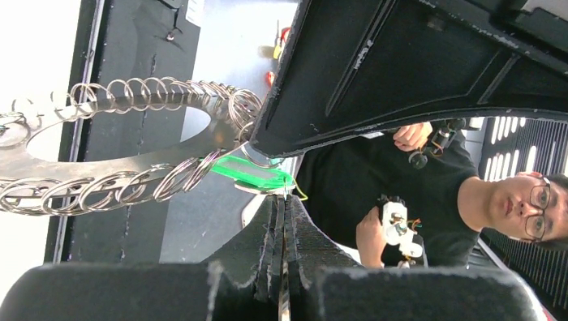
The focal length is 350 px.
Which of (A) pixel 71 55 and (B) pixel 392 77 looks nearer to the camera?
(B) pixel 392 77

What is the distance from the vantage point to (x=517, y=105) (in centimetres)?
10.2

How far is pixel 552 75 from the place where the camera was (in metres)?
0.097

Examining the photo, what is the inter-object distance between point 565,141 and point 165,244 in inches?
147.09

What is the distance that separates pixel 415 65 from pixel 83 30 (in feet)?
0.998

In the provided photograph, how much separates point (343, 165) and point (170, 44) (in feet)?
2.616

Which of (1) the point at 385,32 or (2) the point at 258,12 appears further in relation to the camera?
(2) the point at 258,12

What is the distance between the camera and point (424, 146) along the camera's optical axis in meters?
1.080

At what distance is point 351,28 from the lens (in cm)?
11.2

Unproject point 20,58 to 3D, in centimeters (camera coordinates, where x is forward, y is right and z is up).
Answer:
(26.3, -19.7, 7.6)

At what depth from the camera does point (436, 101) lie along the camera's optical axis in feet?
0.379

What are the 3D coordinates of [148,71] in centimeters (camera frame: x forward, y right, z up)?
(38.1, -14.7, 9.6)

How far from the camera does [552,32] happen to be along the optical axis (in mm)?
83

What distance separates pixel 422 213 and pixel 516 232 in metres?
0.248

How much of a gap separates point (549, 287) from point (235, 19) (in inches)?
147.28

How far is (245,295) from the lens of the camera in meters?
0.044

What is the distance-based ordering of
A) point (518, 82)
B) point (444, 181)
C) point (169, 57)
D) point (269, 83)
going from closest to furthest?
point (518, 82) < point (169, 57) < point (269, 83) < point (444, 181)

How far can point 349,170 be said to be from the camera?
3.644ft

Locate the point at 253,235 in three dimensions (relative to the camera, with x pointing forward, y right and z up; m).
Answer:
(0.097, -0.008, -0.021)

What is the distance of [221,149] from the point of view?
0.156 m

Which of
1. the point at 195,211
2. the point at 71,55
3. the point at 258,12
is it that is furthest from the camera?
the point at 258,12

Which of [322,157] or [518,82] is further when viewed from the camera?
[322,157]

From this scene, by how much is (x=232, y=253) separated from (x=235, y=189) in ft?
1.733
